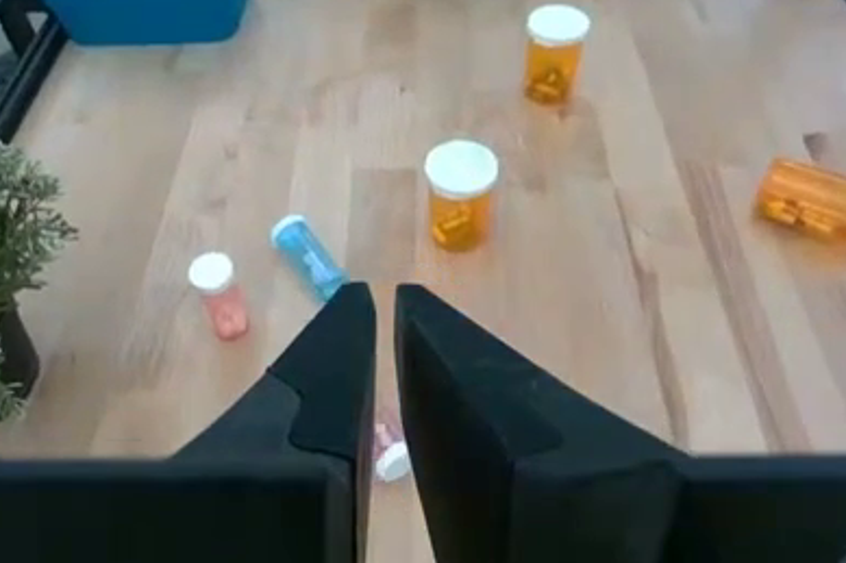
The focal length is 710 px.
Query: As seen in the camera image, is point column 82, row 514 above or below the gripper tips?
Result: Below.
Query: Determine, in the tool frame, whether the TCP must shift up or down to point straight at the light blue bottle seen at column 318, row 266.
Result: down
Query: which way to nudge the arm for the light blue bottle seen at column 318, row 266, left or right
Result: left
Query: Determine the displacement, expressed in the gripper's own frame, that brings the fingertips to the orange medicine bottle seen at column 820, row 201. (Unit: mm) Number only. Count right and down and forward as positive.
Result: 303, 97, 315
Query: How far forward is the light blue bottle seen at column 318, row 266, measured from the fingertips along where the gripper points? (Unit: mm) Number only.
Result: 320
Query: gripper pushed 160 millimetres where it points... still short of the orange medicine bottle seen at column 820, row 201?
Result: Yes.
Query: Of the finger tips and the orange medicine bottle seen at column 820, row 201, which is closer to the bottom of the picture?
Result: The finger tips.
